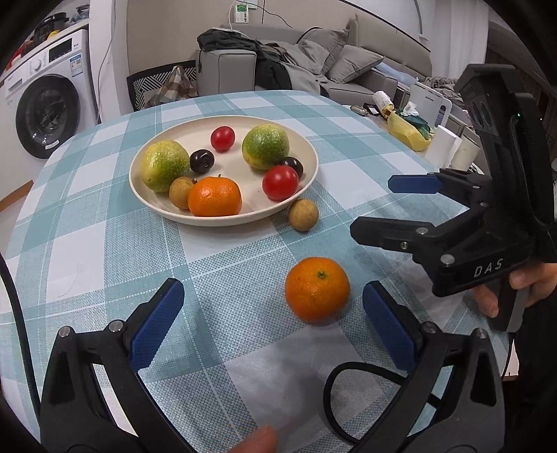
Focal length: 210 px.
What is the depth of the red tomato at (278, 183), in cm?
17.7
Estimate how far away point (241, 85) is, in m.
0.862
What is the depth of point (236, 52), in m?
0.736
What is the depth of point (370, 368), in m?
0.103
